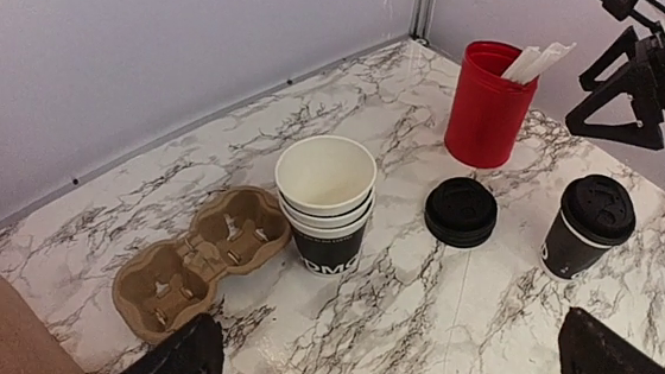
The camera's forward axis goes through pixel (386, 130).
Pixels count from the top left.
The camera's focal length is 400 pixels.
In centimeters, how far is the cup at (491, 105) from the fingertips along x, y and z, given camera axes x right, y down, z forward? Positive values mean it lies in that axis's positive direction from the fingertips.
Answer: (13.3, -8.5, 40.9)
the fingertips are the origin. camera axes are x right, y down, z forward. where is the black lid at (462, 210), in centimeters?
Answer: (8.9, 4.2, 36.9)
